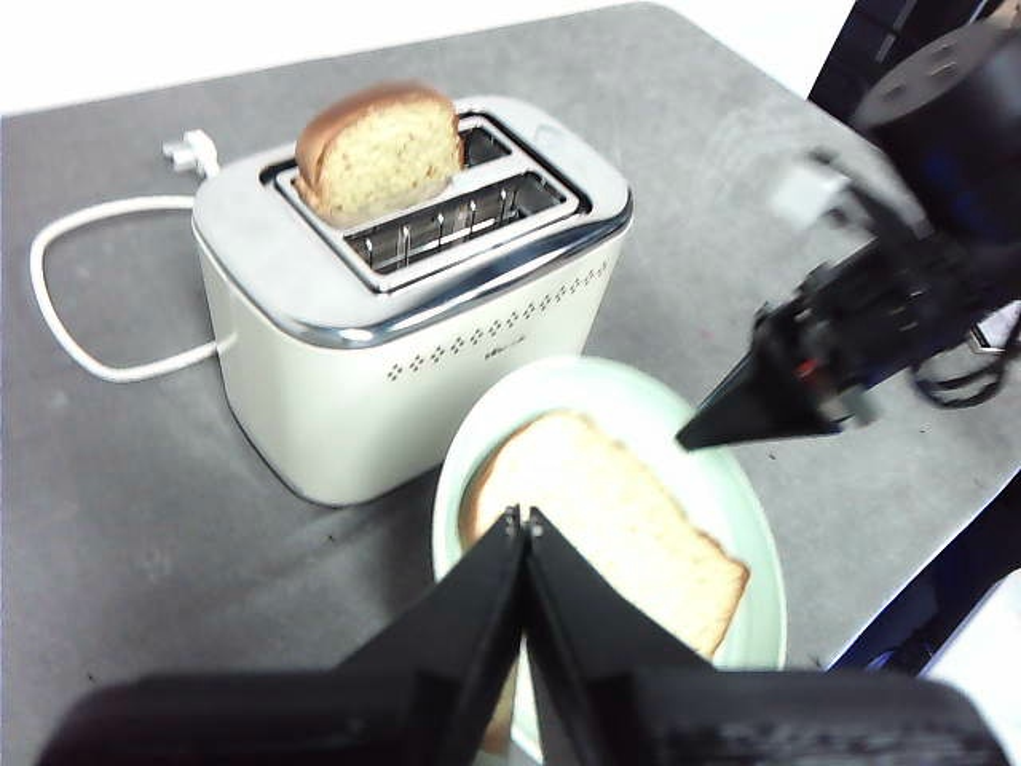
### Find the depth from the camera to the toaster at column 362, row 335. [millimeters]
351 mm

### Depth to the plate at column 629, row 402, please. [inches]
16.3 in

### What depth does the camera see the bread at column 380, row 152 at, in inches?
16.2 in

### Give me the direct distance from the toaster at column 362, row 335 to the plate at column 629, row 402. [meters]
0.155 m

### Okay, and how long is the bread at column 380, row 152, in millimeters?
100 mm

